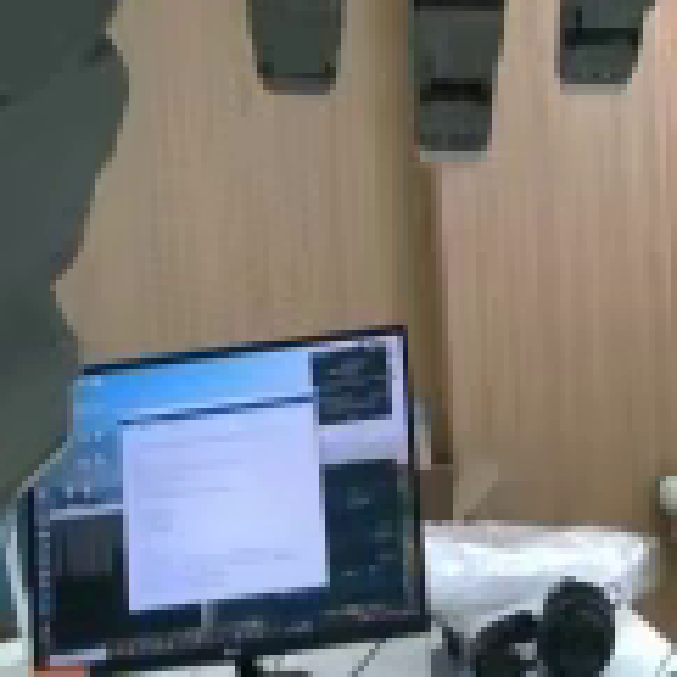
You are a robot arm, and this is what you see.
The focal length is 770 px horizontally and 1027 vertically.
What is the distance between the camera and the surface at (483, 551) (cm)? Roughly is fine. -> Approx. 115 cm.
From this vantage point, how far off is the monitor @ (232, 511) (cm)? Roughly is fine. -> Approx. 109 cm.
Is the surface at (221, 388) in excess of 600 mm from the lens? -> Yes.
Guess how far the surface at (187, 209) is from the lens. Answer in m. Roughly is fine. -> Approx. 2.74 m.
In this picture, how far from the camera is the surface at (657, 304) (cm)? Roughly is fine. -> Approx. 269 cm.
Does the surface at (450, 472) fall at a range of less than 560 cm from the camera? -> Yes.
